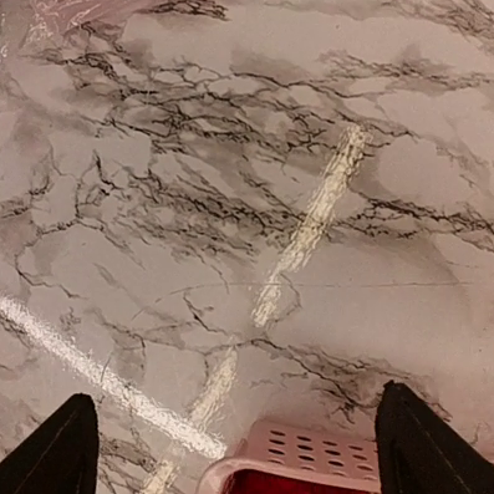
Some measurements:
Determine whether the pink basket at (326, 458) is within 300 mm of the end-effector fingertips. yes
